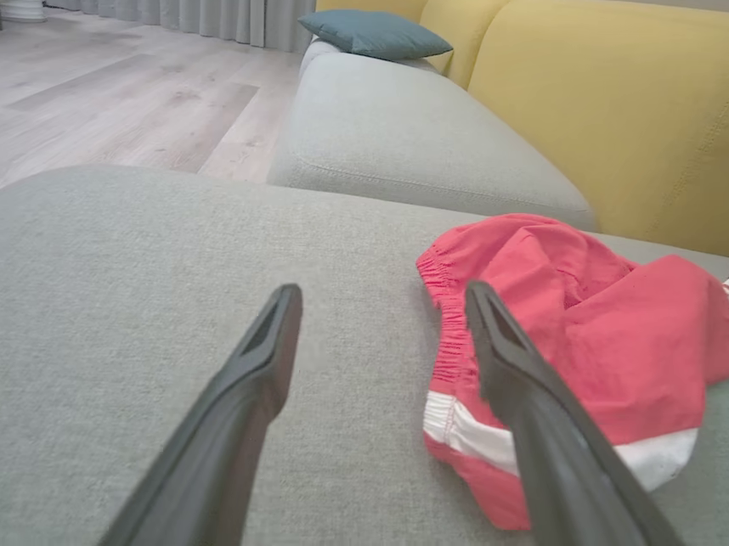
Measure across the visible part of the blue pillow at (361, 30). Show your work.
True size ≈ 64.4 cm
Edge pixels: (300, 18), (451, 49)
Size in the image = √((451 - 300)² + (49 - 18)²) = 154 px
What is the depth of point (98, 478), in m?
0.170
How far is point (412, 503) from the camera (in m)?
0.189
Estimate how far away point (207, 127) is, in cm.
157.1
